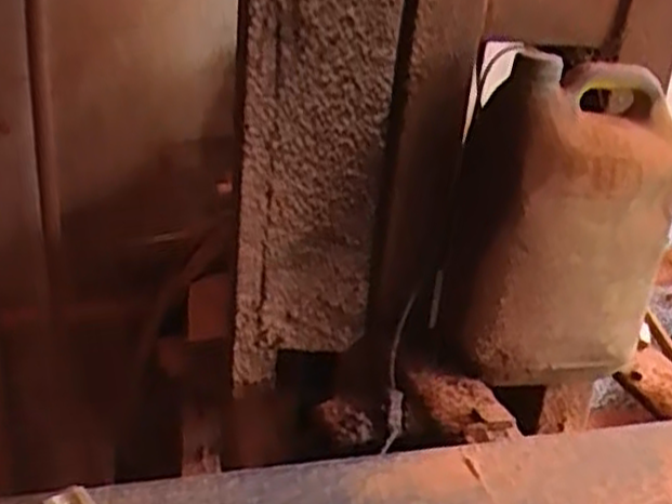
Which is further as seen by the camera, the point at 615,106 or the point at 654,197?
the point at 615,106

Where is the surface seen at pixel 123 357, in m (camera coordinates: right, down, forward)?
(-0.295, 0.147, 1.195)

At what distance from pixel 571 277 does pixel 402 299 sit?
0.17 meters

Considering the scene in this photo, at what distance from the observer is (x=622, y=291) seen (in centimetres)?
76.3

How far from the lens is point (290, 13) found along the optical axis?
0.74m

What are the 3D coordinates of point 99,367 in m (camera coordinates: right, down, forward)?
(-0.333, 0.162, 1.208)

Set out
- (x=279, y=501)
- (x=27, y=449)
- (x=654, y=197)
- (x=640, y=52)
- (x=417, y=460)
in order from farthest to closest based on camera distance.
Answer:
(x=27, y=449) → (x=640, y=52) → (x=654, y=197) → (x=417, y=460) → (x=279, y=501)

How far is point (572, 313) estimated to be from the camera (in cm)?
75.2

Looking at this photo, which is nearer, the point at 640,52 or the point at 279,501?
the point at 279,501

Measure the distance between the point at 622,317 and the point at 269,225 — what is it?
332mm

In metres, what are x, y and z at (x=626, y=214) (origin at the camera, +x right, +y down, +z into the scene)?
(0.251, -0.032, 0.735)

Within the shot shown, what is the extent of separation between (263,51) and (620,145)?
0.32 metres

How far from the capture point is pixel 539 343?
2.478 feet

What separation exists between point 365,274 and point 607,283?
220 millimetres

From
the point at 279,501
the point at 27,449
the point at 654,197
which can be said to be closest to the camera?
the point at 279,501

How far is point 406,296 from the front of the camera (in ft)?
2.73

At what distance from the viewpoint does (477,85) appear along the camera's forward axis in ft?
2.60

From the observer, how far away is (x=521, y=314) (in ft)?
2.44

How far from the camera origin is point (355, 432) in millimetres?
711

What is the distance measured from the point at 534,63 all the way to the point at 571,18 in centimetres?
10.8

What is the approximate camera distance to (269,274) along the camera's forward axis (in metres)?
0.77

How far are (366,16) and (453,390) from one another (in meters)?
0.34

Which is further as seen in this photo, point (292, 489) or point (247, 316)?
point (247, 316)
